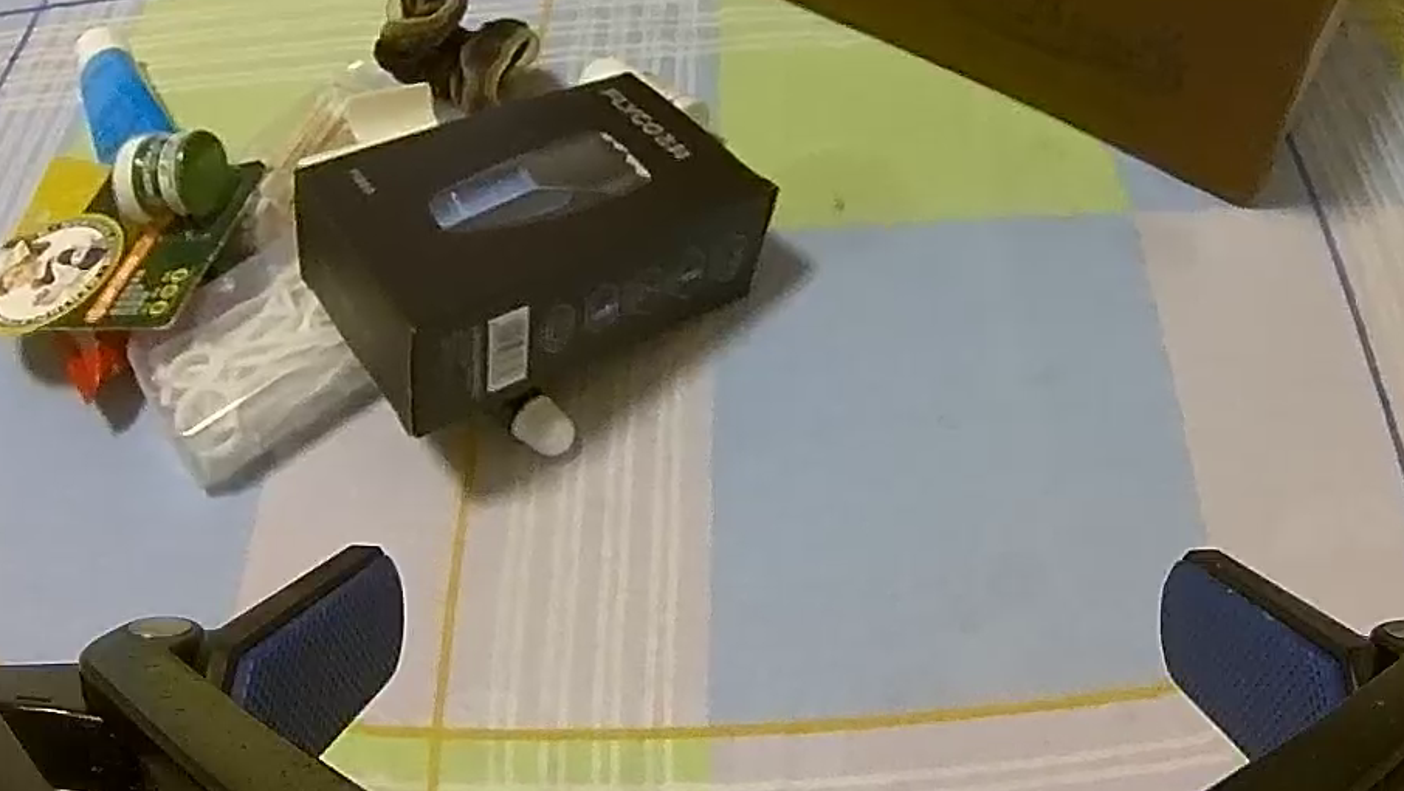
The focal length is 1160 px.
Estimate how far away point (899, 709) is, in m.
0.277
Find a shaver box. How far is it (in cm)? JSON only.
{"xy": [488, 253], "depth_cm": 29.8}
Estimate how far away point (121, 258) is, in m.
0.346
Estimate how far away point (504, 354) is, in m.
0.302
